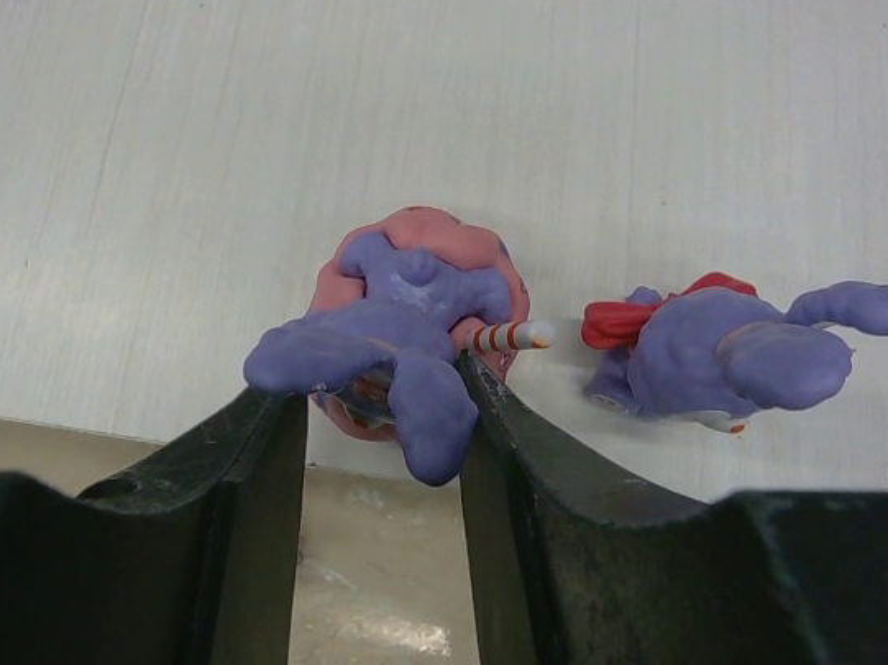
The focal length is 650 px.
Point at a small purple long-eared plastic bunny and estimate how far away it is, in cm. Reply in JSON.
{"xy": [706, 340], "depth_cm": 13.1}
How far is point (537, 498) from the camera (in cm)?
6.8
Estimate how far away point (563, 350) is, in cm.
18.4
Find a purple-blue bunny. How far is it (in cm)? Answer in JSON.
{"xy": [384, 343], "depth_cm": 13.4}
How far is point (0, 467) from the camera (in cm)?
54.4
